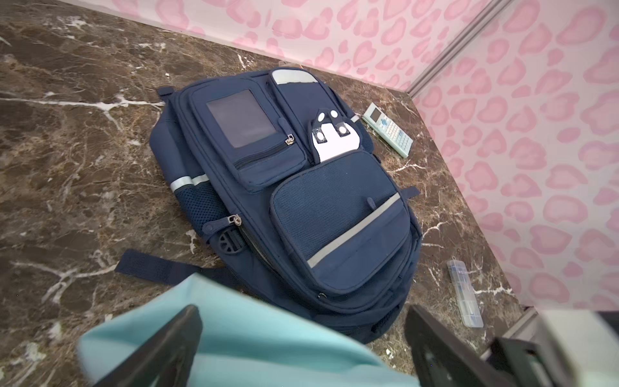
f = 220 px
Question: How much left-right adjustment before the fingers are lined up with the strap located at (140, 265)?
Answer: Estimate: 18.9 centimeters left.

Question: Straight-line distance, gripper fingertips to the backpack located at (284, 190)?
Answer: 19.4 centimeters.

Question: 20 centimeters forward along the gripper axis — would that still leave it short of the strap located at (140, 265)? (Y/N)
Answer: N

